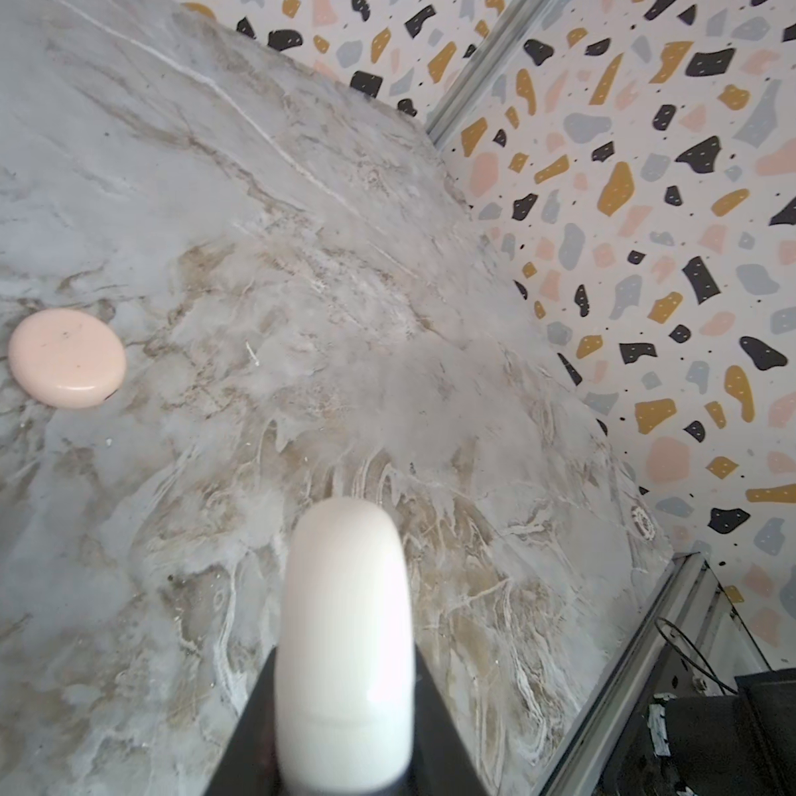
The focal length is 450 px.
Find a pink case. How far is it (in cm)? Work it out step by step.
Pixel: (67, 359)
Edge pixels: (67, 308), (67, 408)
Span in pixels = 408 - 308 = 100 px
True span ≈ 4.8 cm
Distance from the camera = focal length × true span / span in pixels = 450 × 4.8 / 100 = 21.6 cm
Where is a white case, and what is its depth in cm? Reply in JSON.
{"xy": [343, 621], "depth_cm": 6.3}
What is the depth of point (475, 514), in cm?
36.6
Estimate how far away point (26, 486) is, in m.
0.197
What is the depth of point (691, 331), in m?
0.586
